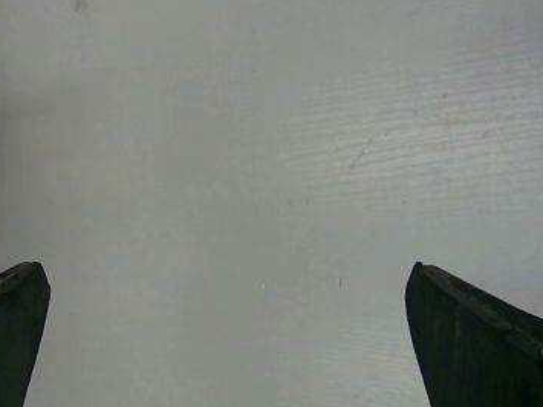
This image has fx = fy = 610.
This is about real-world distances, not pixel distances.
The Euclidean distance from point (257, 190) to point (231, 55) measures 90mm.
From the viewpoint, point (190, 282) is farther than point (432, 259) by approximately 91mm.
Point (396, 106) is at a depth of 334mm.
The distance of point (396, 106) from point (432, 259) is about 84mm.
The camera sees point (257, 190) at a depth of 385mm.
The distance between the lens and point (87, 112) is 469mm.
